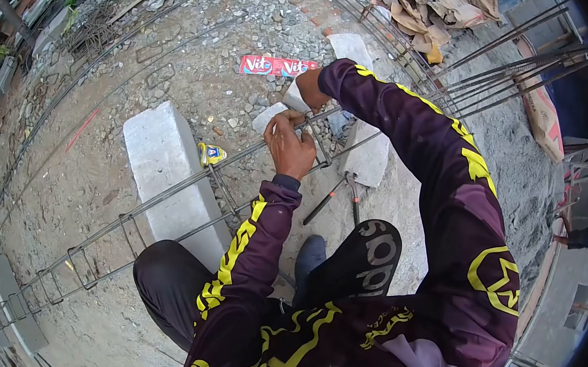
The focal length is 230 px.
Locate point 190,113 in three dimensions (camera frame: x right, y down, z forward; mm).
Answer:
(-339, -231, 657)

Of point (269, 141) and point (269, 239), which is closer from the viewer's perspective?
point (269, 239)

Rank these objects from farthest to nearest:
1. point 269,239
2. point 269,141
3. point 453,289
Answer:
1. point 269,141
2. point 269,239
3. point 453,289

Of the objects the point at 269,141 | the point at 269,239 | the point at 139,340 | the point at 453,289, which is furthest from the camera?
the point at 139,340

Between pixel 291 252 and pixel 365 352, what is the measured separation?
20.01 inches

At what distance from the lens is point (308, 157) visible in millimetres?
395

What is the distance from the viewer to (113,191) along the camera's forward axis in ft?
1.959

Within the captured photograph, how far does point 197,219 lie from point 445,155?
47.6cm

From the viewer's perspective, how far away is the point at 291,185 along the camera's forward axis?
0.396 m

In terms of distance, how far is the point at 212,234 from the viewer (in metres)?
0.461

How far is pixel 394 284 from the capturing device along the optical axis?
2.586 ft

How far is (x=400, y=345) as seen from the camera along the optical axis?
16.1 centimetres

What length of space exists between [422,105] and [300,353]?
13.84 inches

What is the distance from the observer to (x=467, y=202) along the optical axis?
193 millimetres

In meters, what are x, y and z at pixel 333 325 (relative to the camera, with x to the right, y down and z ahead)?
(0.058, 0.196, 0.262)

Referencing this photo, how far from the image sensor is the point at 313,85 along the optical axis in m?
0.375

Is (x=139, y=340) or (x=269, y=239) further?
(x=139, y=340)

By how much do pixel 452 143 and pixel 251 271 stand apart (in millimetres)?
342

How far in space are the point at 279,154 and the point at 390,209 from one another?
53.0 centimetres

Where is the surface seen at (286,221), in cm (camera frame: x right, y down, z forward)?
(-1.2, 6.7, 39.0)

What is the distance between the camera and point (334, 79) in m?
0.309

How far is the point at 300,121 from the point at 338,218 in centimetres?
39.5

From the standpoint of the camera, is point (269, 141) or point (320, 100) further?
point (269, 141)
